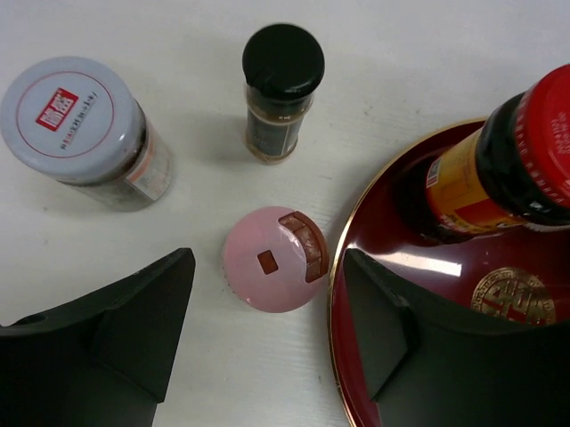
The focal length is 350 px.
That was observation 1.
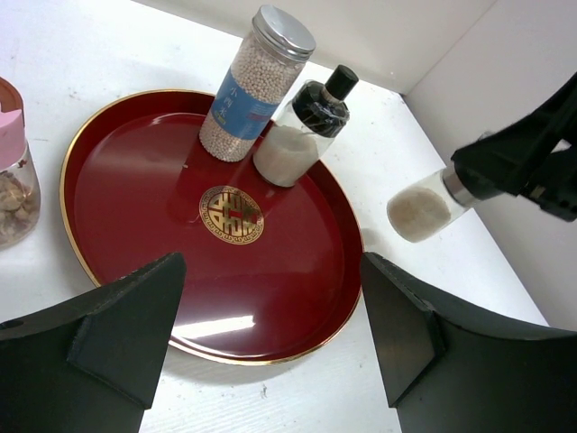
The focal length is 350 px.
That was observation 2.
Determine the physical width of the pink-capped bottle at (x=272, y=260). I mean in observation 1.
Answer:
The physical width of the pink-capped bottle at (x=272, y=260) comes out to 4.6 cm.
